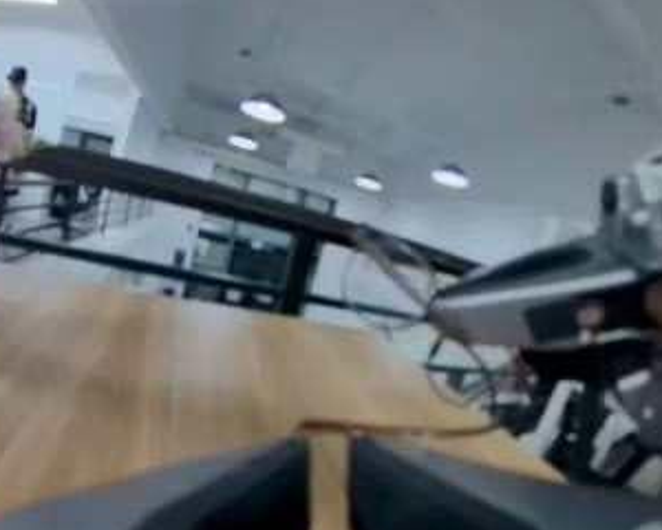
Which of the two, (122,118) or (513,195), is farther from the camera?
(513,195)

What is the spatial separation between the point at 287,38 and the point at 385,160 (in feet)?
10.602

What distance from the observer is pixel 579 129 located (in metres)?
3.880

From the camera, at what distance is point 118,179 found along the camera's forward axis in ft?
2.135

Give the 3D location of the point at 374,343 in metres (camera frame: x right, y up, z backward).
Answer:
(0.100, -0.181, -0.749)

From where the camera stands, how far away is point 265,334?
2.011 ft

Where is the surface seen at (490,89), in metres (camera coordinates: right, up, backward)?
(2.076, 2.288, -3.810)

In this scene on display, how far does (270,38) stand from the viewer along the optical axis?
3.726 metres

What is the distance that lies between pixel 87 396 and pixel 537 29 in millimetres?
4187

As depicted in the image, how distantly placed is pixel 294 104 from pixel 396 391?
568.7 centimetres

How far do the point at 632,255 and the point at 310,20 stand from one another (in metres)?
4.299

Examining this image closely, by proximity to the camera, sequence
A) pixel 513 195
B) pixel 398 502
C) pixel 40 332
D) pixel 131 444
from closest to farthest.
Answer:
1. pixel 398 502
2. pixel 131 444
3. pixel 40 332
4. pixel 513 195

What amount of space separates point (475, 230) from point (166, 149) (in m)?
6.132

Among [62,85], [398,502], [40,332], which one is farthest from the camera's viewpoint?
[62,85]

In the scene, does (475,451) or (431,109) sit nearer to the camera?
(475,451)

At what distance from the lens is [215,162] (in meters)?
6.387

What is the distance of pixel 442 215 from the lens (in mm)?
6409

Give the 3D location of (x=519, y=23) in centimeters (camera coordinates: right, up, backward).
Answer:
(190.0, 244.5, -267.3)

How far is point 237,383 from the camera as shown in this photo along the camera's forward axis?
41.6 centimetres

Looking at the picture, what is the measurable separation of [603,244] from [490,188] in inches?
250.42

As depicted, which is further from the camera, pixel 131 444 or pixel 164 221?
pixel 164 221

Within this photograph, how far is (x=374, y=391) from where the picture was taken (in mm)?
503

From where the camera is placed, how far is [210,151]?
635.5 centimetres
